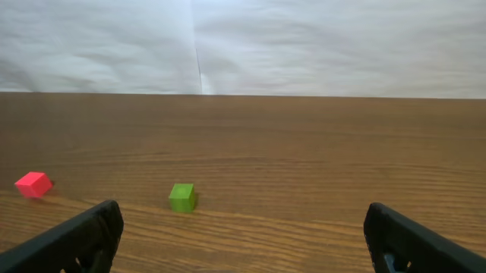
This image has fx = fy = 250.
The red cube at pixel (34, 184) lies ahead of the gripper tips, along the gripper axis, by 20.6 cm.
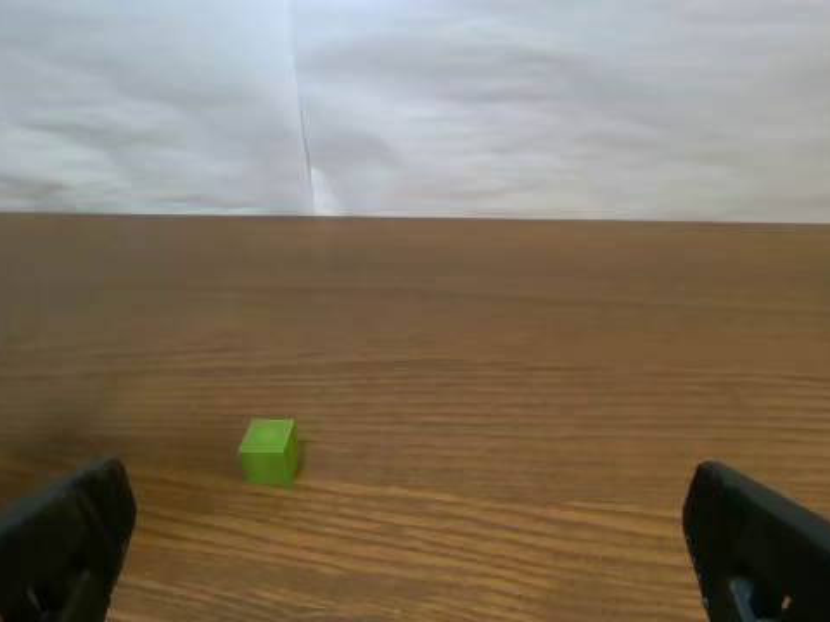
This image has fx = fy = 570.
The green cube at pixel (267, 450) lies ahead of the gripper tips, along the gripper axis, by 17.2 cm.
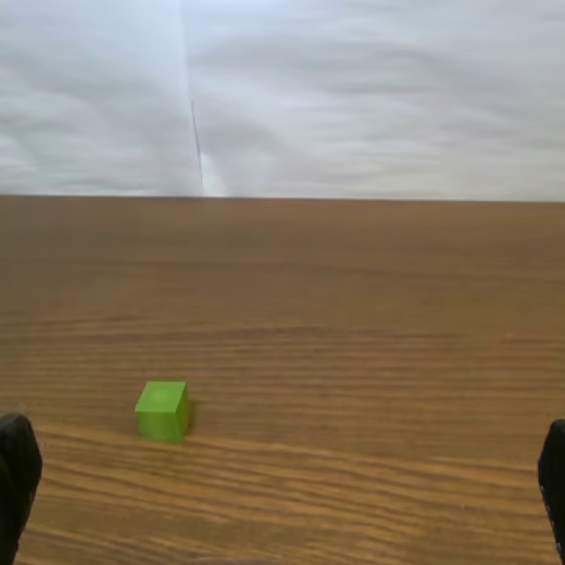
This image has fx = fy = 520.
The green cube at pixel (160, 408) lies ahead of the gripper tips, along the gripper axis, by 17.2 cm.
